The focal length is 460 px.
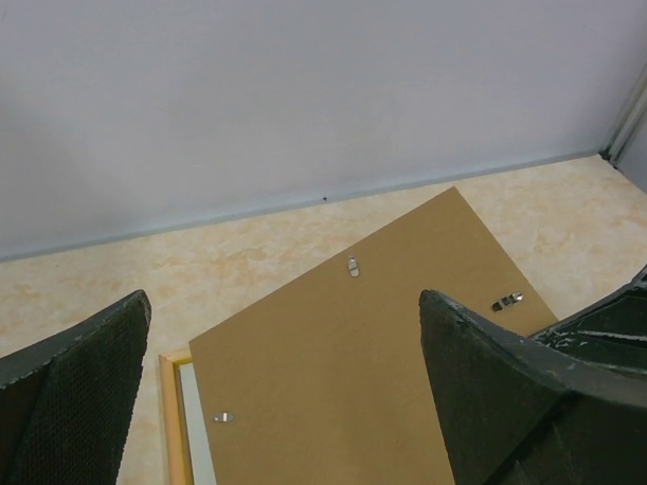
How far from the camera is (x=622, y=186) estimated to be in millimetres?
796

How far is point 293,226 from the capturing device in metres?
0.710

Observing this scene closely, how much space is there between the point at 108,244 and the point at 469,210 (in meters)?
0.532

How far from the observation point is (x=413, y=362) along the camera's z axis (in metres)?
0.360

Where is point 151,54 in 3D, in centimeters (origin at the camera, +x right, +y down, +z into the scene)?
(-21.0, -23.0, 54.0)

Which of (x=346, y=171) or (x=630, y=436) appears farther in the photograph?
(x=346, y=171)

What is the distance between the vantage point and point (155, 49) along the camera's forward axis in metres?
0.537

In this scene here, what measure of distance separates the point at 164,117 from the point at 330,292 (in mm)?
355

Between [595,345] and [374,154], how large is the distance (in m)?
0.492

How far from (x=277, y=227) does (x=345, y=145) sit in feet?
0.542

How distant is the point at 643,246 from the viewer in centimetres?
69.8

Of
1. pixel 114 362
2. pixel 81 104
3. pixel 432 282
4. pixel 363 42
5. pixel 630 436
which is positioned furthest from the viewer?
pixel 363 42

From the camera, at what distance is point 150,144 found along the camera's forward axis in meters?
0.619

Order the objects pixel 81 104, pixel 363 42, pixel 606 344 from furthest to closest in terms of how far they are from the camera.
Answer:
1. pixel 363 42
2. pixel 81 104
3. pixel 606 344

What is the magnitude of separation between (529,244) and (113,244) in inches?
24.56

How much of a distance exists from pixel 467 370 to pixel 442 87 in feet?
2.158

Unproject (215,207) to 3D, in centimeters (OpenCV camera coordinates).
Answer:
(-17.4, -5.7, 72.3)

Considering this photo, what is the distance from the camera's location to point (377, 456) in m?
0.340

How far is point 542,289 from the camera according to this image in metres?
0.636

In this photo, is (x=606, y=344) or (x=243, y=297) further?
(x=243, y=297)

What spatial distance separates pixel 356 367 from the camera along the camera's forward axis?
376 millimetres

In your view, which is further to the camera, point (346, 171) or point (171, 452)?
point (346, 171)

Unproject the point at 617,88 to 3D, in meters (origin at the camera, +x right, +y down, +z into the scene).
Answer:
(0.492, -0.259, 0.804)
